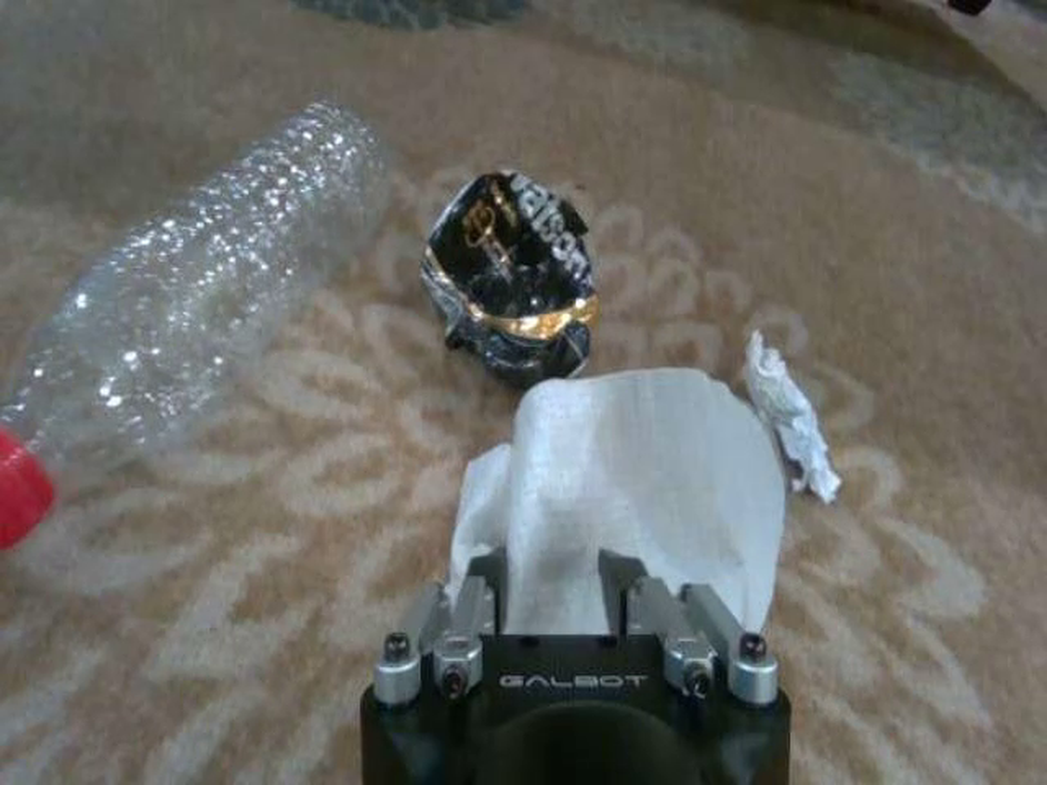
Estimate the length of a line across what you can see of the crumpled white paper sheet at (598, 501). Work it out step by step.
Actual span ≈ 13.5 cm
Edge pixels: (460, 501), (786, 501)
Span in pixels = 786 - 460 = 326 px
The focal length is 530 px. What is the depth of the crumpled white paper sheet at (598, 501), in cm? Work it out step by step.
Distance = focal length * actual span / span in pixels = 530 * 13.5 / 326 = 21.9 cm
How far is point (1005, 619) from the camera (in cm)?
24.5
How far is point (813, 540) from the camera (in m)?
0.253
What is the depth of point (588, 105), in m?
0.505
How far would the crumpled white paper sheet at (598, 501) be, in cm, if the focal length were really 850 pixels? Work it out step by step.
Distance = focal length * actual span / span in pixels = 850 * 13.5 / 326 = 35.2 cm
